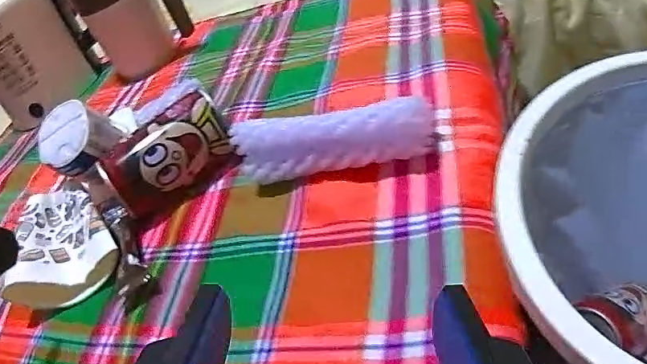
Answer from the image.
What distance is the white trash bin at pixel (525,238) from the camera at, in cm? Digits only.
15.9
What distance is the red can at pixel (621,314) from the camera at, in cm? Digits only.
18.6
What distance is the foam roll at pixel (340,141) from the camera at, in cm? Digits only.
20.8
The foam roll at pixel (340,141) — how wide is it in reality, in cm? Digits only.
2.5
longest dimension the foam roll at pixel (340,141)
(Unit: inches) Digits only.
3.5
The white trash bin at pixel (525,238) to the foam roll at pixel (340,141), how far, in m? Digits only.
0.087
